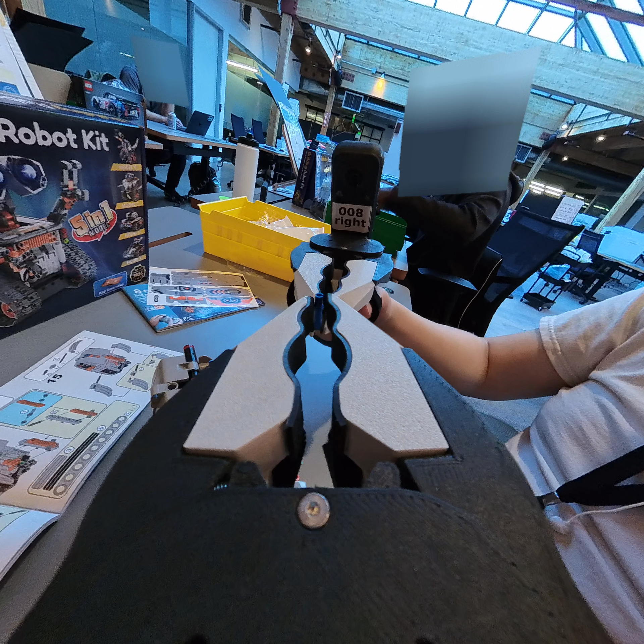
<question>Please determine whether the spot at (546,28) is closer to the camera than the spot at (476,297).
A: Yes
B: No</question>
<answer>B</answer>
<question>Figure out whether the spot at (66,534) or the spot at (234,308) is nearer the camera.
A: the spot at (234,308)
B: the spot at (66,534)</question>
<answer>B</answer>
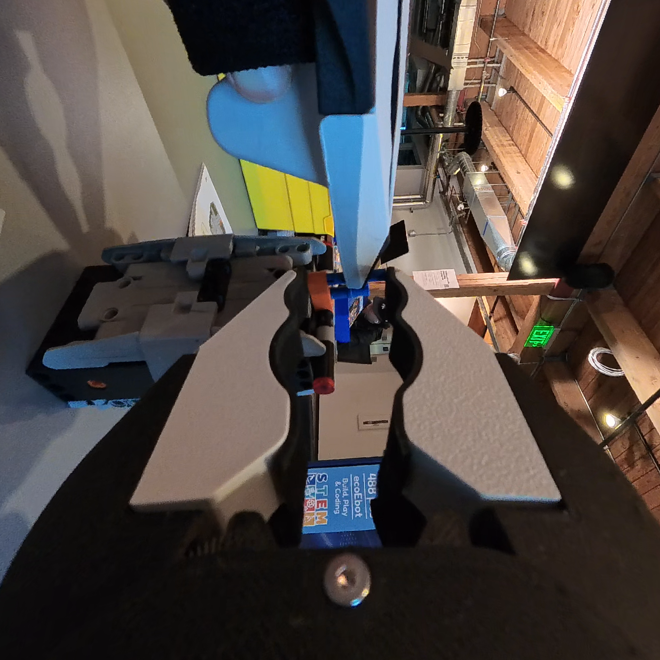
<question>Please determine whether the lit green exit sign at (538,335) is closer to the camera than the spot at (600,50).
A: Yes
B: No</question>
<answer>B</answer>
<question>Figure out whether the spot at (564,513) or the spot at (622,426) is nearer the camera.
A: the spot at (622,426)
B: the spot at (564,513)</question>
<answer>B</answer>
